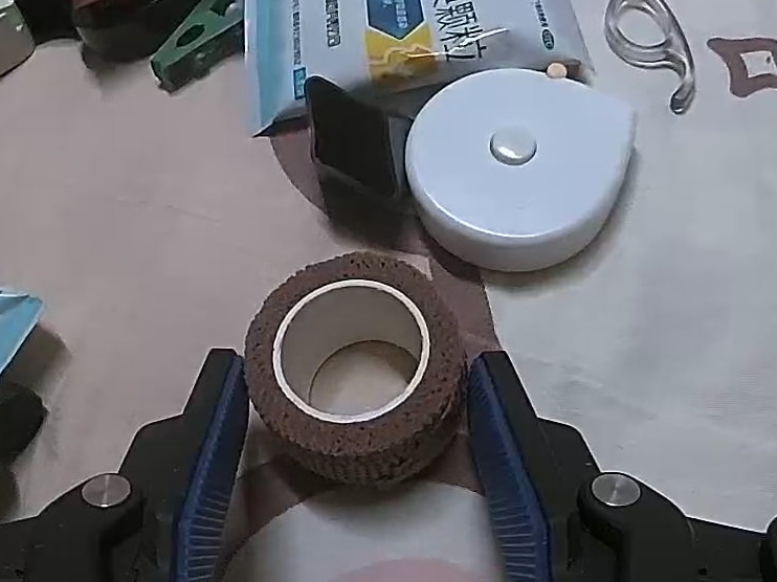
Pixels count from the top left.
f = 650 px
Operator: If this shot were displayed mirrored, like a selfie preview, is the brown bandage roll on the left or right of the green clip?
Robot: Left
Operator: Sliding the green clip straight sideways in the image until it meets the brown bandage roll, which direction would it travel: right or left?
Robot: Right
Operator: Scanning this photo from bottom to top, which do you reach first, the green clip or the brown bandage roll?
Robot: The brown bandage roll
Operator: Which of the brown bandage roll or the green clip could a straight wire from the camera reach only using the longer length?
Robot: The green clip
